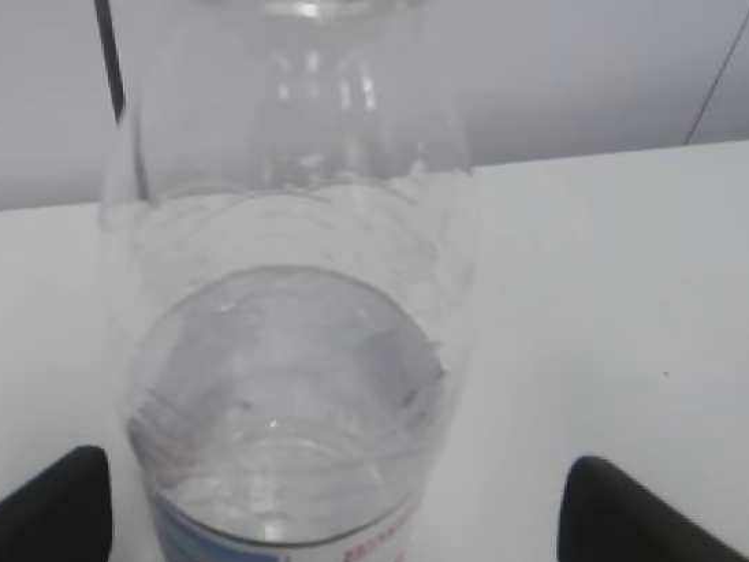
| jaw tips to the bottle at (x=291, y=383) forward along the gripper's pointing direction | 16 cm |
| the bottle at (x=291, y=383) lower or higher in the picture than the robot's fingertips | higher |
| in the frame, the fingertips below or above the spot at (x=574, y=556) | above |
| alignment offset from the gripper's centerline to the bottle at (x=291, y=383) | 2 cm left, 6 cm down |
